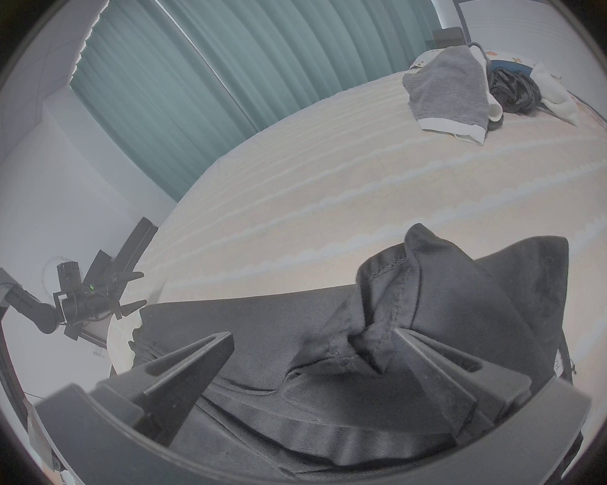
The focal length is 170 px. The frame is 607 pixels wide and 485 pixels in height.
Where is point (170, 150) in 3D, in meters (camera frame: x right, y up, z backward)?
(-1.471, 1.024, -1.497)

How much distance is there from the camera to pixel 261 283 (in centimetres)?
19.3

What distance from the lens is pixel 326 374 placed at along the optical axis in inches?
3.64

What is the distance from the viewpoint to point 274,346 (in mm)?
131

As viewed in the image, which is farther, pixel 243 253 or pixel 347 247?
pixel 243 253

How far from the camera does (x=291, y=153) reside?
16.30 inches

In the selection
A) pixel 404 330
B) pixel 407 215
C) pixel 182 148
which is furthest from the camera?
pixel 182 148

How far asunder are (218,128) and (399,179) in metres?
1.786

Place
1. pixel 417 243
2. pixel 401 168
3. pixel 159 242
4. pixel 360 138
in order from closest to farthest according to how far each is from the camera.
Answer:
pixel 417 243
pixel 401 168
pixel 360 138
pixel 159 242

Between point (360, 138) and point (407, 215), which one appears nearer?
point (407, 215)

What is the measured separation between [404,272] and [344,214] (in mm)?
105

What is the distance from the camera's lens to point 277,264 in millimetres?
200

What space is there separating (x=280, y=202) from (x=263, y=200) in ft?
0.178

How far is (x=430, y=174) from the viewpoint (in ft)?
0.551

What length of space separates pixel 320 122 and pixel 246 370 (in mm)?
641

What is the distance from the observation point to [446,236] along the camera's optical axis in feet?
0.402

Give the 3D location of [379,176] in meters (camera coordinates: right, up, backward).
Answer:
(0.099, 0.087, -0.207)

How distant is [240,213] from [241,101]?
1.445 m

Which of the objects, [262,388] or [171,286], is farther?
[171,286]

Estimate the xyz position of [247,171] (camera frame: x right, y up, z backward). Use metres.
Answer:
(-0.177, 0.226, -0.515)

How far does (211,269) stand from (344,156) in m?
0.298

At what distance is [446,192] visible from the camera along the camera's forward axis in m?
0.144

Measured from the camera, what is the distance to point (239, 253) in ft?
0.830
